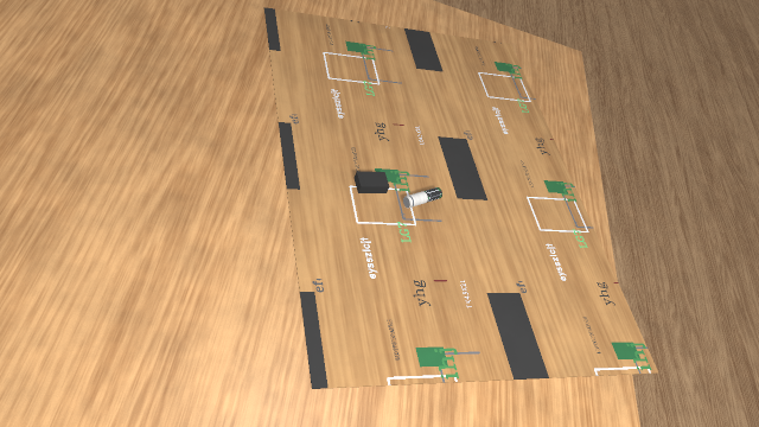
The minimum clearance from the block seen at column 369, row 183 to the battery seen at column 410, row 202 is 21mm.
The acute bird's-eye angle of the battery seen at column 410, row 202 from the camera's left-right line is 32°.
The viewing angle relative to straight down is 43°.
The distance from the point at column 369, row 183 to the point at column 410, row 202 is 53mm.
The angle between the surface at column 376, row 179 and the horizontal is 0°.
